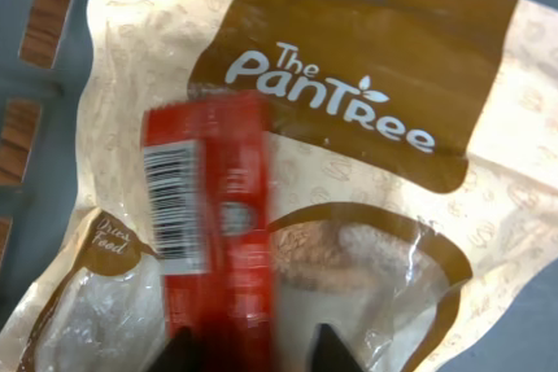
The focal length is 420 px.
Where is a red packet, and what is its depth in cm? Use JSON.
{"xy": [205, 154], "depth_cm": 8.4}
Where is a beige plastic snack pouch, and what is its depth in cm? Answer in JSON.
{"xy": [465, 134], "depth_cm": 10.4}
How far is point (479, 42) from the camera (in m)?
0.11
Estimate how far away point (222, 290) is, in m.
0.08
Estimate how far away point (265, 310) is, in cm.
8.4
